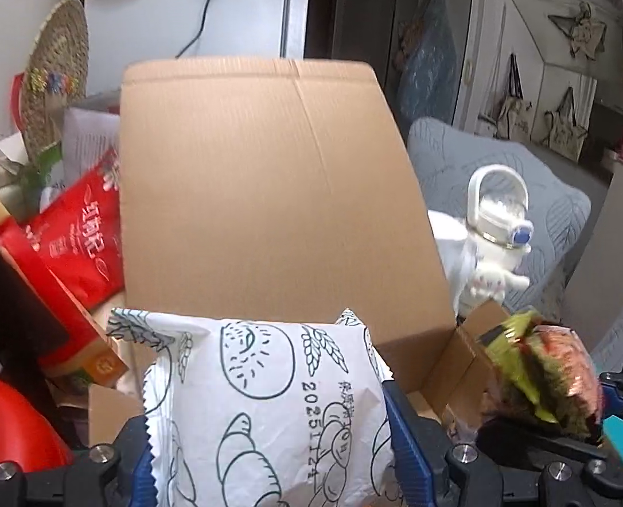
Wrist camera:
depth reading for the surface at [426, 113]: 185 cm
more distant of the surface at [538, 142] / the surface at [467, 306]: The surface at [538, 142]
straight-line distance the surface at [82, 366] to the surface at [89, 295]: 10 cm
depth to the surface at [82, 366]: 17 cm
